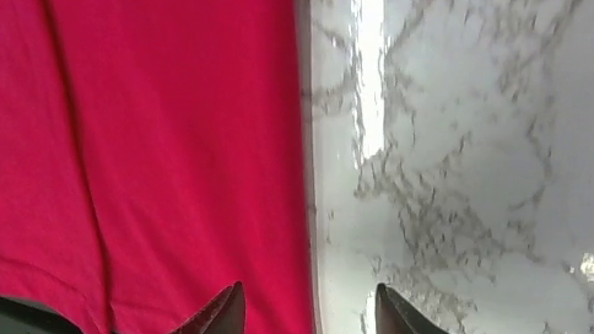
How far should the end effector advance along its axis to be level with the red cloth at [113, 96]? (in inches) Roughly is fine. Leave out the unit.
3
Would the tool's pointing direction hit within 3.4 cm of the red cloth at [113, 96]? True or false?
False.
